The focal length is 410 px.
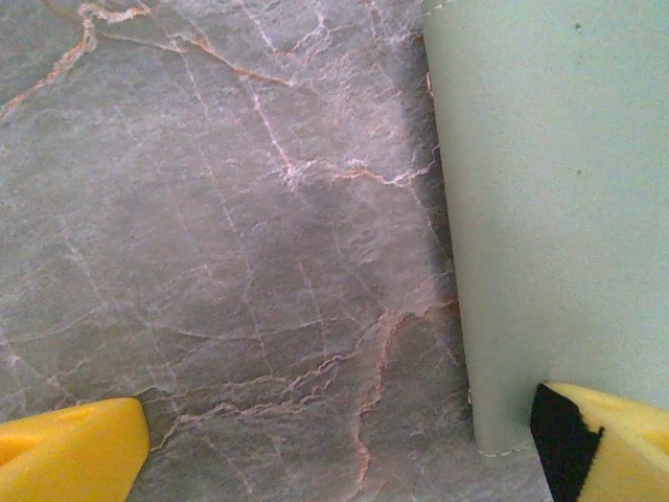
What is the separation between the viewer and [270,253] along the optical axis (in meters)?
0.094

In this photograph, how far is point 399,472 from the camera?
0.102 metres

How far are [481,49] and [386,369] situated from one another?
7.2 centimetres

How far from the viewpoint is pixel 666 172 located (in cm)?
8.7

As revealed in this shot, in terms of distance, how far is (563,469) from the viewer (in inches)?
3.17

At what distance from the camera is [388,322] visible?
0.324ft

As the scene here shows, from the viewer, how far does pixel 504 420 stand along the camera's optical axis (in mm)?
92

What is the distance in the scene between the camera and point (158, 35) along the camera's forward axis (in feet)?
0.289

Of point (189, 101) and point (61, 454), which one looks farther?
point (189, 101)

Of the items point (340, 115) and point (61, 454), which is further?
point (340, 115)

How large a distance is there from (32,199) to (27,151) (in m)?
0.010

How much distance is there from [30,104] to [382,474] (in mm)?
116

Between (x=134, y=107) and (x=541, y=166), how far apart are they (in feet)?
0.282

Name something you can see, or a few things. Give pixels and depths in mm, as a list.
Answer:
- holder (554,209): 82 mm

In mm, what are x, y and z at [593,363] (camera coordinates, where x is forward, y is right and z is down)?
(88, 57, 24)

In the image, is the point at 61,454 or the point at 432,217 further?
the point at 432,217

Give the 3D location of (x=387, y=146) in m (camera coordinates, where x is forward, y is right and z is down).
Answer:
(0.096, 0.013, -0.024)

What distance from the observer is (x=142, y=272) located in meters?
0.091
